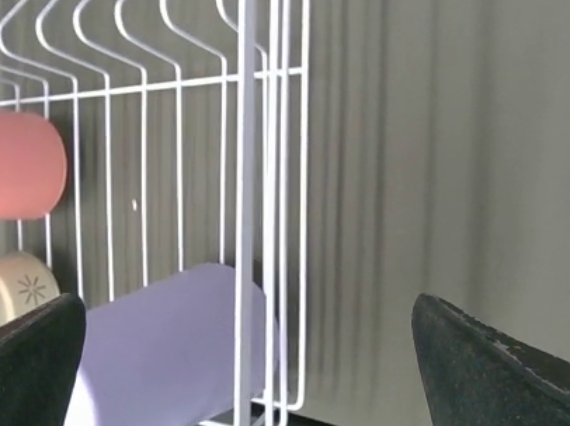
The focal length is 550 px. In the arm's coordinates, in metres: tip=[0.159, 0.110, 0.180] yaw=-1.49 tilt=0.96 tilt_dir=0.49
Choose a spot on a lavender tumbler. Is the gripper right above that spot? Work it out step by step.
Lavender tumbler: at (163, 359)
Spot straight below the gripper: (404, 262)
Error right in the picture: about -0.078 m
Error up in the picture: about -0.040 m
Picture right, in the arm's axes = (cos(yaw), sin(yaw)) = (cos(-1.49), sin(-1.49)) = (0.081, -0.997)
Picture up, in the arm's axes = (-sin(yaw), cos(yaw)) = (0.997, 0.081)
Move = error right * picture right + error up * picture up = -0.078 * (0.081, -0.997) + (-0.040) * (0.997, 0.081) = (-0.046, 0.075) m
Goal = tip + move = (0.159, 0.110) + (-0.046, 0.075) = (0.113, 0.185) m
Distance to move = sqrt((-0.046)^2 + 0.075^2) = 0.088 m
Lined up (within 0.02 m)? 0.088 >= 0.02, so no
